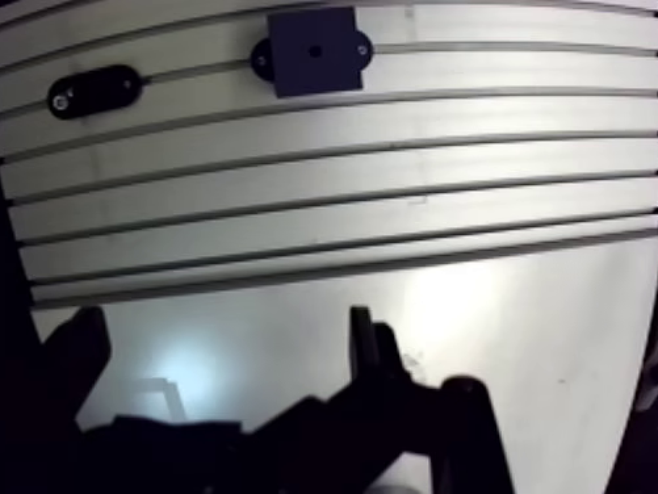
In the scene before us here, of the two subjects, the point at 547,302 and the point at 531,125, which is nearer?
the point at 531,125

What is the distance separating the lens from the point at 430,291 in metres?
0.55

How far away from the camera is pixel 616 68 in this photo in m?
0.49

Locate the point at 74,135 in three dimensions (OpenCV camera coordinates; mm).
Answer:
(-269, -120, 477)

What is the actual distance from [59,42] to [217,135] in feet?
0.67

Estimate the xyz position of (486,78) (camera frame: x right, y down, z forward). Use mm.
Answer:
(165, -177, 488)

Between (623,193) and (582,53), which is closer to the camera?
(582,53)

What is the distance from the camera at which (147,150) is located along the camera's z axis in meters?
0.49

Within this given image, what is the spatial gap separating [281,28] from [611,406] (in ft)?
2.17

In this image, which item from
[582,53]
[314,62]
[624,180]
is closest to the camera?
[314,62]

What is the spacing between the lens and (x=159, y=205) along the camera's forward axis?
50.9 cm

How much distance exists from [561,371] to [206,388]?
0.46 m

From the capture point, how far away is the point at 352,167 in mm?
512

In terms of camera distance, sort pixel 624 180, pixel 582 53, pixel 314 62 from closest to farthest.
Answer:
pixel 314 62 → pixel 582 53 → pixel 624 180

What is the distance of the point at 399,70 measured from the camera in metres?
0.48

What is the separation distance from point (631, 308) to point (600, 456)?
0.875ft

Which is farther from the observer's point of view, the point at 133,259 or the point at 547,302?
the point at 547,302

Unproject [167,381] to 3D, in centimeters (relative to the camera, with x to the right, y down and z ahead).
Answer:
(-19.3, 16.1, 56.7)

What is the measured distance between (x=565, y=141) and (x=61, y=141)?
55.5cm

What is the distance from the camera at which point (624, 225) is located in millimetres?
555

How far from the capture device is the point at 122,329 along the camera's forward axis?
21.33 inches

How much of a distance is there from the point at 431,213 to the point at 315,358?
208mm

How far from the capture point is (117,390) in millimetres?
567
